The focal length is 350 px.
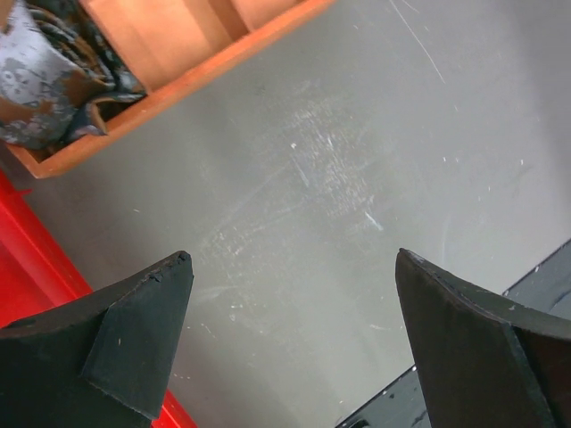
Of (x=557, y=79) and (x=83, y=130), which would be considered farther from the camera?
(x=557, y=79)

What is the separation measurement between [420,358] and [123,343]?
0.311 feet

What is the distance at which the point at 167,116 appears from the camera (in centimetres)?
28.1

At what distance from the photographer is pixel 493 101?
14.86 inches

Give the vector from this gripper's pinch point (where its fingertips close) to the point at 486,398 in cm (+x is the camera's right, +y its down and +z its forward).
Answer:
(4.4, 2.3, -7.1)

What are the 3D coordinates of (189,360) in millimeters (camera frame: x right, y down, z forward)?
(-91, 133, 315)

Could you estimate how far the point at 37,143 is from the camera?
0.215 m

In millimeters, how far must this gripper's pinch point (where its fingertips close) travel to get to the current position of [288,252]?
181

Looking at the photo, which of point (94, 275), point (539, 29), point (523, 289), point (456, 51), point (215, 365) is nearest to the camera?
point (94, 275)

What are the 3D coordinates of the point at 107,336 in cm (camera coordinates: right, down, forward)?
(-4.4, 2.9, 8.3)

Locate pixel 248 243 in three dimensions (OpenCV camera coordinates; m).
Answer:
(-0.038, 0.027, 0.316)

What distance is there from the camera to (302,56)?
12.09 inches

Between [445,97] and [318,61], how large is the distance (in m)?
0.144

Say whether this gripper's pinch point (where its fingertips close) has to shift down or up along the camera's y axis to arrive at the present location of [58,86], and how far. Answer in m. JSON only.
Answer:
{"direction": "up", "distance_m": 0.091}

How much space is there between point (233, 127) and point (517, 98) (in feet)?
1.053

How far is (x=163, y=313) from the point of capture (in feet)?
0.386

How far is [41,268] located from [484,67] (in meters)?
0.432

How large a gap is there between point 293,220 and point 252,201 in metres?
0.043

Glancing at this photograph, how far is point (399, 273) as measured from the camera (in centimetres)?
14.5

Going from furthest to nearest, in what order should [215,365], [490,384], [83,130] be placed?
[215,365] > [83,130] > [490,384]

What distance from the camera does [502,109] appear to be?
38.3 centimetres

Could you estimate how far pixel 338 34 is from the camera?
314 millimetres

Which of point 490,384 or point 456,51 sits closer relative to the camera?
point 490,384

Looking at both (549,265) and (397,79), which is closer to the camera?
(397,79)

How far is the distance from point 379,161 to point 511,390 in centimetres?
29.3

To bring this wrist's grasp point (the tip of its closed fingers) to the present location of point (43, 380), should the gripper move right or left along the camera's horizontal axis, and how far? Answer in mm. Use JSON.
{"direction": "left", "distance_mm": 46}

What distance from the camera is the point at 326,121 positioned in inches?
12.70
